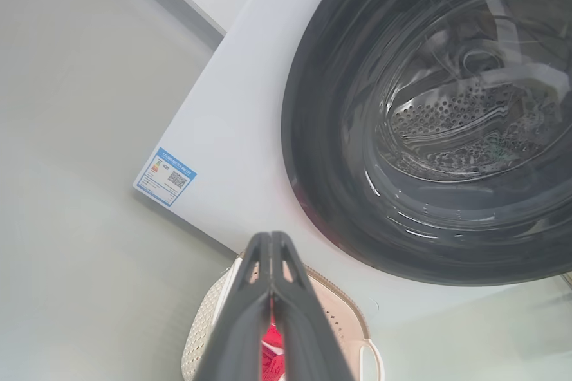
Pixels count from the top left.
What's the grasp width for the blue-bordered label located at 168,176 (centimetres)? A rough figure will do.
Somewhere near 7 centimetres.

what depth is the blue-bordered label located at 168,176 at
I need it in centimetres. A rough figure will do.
Roughly 51 centimetres.

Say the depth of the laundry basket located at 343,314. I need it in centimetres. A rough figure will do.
That's 57 centimetres.

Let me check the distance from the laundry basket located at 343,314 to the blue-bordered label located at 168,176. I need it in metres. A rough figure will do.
Close to 0.38 metres.

